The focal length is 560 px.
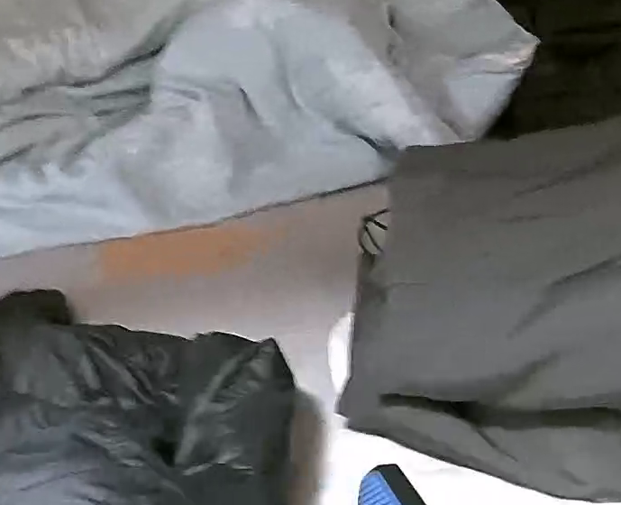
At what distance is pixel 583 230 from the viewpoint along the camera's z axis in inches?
9.70

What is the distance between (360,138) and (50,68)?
383 millimetres

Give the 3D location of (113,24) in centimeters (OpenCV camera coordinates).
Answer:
(-23.1, -29.3, 62.4)

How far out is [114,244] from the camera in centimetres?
45.7

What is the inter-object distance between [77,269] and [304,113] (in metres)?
0.264

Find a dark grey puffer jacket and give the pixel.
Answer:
[68, 452]

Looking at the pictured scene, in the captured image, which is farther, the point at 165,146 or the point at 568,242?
the point at 165,146

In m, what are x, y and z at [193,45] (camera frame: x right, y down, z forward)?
(-0.118, -0.230, 0.572)

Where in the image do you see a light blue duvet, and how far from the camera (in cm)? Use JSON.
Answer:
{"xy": [86, 91], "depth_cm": 63.1}

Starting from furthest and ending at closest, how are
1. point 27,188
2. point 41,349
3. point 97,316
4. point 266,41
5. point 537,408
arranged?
point 266,41, point 27,188, point 97,316, point 41,349, point 537,408

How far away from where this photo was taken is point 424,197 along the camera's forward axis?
290 mm

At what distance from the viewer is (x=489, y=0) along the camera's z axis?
2.200 feet

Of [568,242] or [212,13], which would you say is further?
[212,13]

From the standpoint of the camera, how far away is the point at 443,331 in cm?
23.3

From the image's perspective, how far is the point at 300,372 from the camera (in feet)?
1.031

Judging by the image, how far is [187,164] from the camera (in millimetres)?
490

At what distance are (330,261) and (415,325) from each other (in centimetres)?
18.2

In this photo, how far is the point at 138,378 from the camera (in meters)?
0.266

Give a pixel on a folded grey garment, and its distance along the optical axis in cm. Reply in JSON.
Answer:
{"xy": [599, 307], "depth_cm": 21.6}

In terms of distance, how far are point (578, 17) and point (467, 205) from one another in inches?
13.04
